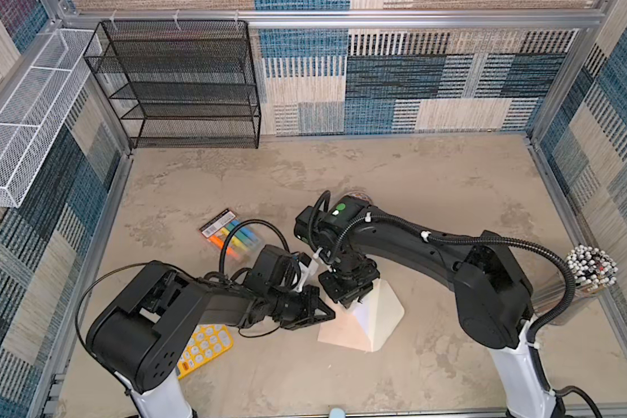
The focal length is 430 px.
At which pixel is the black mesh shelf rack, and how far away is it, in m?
(170, 83), 1.112 m
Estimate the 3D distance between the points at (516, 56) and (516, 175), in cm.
30.6
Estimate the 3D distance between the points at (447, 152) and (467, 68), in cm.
23.0
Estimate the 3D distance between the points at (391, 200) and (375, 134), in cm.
25.6
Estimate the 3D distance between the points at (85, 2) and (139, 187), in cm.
45.1
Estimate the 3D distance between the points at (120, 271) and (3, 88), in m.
0.530
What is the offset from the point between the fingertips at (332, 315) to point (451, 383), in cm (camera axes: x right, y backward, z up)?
22.4, 7.6, -10.7
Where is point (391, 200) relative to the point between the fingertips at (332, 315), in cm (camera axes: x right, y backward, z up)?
15.4, -18.4, 23.1
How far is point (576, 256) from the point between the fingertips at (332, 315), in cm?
47.6
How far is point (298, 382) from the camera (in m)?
0.830
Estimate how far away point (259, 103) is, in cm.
112.7
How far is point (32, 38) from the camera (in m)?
0.873
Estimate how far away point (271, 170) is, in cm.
115.8
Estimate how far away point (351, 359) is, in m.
0.852
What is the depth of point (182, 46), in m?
1.030
